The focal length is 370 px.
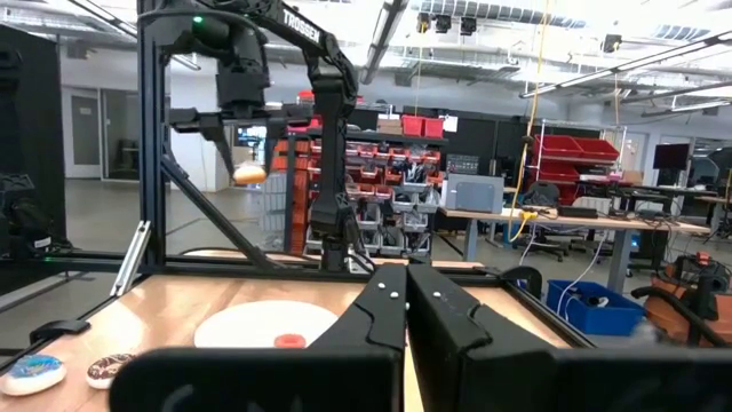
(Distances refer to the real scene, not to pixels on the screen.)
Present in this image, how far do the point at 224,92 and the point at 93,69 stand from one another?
5619 mm

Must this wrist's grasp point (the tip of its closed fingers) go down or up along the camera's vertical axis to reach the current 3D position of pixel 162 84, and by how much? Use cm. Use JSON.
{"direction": "up", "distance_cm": 24.6}

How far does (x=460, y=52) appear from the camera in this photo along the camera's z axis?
485.0 centimetres

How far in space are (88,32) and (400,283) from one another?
6.124m

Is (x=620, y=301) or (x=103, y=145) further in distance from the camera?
(x=103, y=145)

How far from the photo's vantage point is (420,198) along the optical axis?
248.0cm

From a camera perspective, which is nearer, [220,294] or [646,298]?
[220,294]

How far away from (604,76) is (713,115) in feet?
4.972

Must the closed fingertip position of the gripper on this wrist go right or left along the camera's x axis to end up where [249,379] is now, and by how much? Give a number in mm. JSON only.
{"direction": "left", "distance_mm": 22}

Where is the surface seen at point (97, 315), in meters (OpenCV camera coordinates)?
(-0.409, 0.163, 0.554)

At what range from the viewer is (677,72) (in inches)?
186.76

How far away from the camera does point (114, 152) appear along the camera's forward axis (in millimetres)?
4833

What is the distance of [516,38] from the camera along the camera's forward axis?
4.558m

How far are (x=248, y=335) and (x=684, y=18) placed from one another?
5.135 metres

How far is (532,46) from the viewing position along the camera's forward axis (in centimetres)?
459.0

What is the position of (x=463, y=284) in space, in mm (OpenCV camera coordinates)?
(211, 169, 814)

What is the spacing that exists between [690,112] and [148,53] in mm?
6491

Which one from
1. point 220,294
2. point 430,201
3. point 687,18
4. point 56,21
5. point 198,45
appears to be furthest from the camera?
point 56,21

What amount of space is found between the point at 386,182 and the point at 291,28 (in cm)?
193.7

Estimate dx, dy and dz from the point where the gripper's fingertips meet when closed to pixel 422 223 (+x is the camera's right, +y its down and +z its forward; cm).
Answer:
(35.1, 8.8, 233.6)

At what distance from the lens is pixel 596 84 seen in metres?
5.099

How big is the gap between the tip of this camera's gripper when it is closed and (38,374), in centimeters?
47.2

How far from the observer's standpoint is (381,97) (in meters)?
5.011

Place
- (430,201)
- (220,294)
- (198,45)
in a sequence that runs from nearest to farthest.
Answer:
1. (198,45)
2. (220,294)
3. (430,201)

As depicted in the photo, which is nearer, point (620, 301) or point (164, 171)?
point (164, 171)

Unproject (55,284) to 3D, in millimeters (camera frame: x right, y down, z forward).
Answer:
(-2055, 506, 2408)

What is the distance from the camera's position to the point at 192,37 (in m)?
0.428
